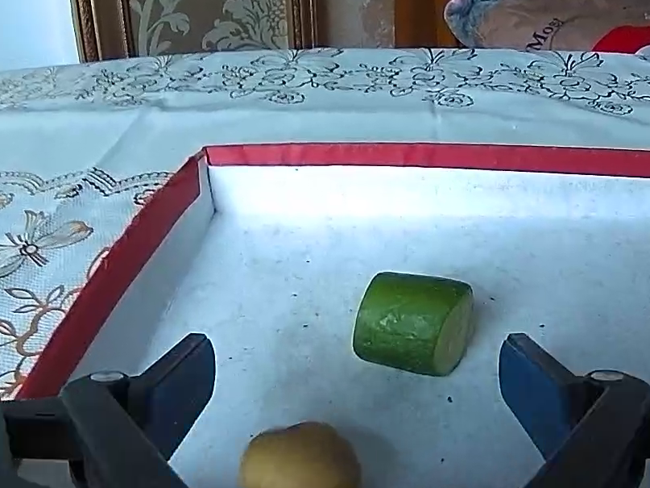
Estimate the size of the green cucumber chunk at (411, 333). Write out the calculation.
Physical size ≈ 3.2 cm
Opposite edges: (403, 370), (425, 275)
Apparent size = √((425 - 403)² + (370 - 275)²) = 98 px
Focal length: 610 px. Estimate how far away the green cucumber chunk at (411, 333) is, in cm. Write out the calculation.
Distance = focal length × physical size / apparent size = 610 × 3.2 / 98 = 19.9 cm
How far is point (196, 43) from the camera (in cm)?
89.9
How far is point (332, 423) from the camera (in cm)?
18.1
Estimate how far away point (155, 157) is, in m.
0.358
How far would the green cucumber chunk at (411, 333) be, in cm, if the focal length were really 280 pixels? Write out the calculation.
Distance = focal length × physical size / apparent size = 280 × 3.2 / 98 = 9.1 cm
